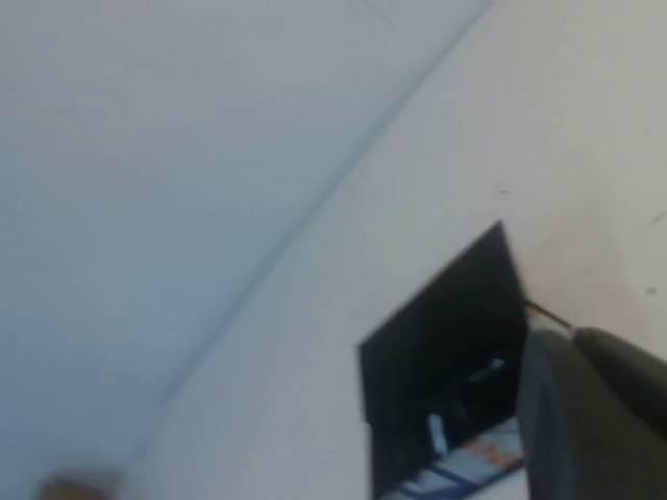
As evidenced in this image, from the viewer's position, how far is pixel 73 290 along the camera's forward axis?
942 millimetres

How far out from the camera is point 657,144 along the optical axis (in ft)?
1.305

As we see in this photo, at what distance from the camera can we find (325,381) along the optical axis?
0.663 m

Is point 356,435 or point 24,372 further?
point 24,372

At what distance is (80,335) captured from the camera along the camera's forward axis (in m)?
1.003

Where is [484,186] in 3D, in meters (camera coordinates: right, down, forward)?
(0.133, -0.067, 0.550)

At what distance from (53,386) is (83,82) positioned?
565 mm

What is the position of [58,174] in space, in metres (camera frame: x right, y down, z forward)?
(-0.349, -0.114, 0.816)

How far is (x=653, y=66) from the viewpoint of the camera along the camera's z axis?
0.434 metres

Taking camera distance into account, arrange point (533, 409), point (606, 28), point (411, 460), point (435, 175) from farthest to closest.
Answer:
point (435, 175), point (606, 28), point (411, 460), point (533, 409)

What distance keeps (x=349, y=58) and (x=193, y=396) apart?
0.627 m

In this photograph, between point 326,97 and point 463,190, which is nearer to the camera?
point 463,190

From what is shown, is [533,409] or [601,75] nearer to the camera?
[533,409]

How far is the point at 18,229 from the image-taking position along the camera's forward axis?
0.865 metres

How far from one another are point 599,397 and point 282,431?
64.8 cm

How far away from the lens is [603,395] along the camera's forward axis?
0.087 meters

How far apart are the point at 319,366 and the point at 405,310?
0.235 meters

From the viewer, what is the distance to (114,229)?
87.8 cm

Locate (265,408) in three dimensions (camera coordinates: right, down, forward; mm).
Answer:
(-81, 179, 777)

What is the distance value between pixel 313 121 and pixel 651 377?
2.361ft

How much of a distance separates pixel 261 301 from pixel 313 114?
31.7cm

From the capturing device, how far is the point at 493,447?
378 millimetres

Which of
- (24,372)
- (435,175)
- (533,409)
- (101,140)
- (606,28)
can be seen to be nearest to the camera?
(533,409)
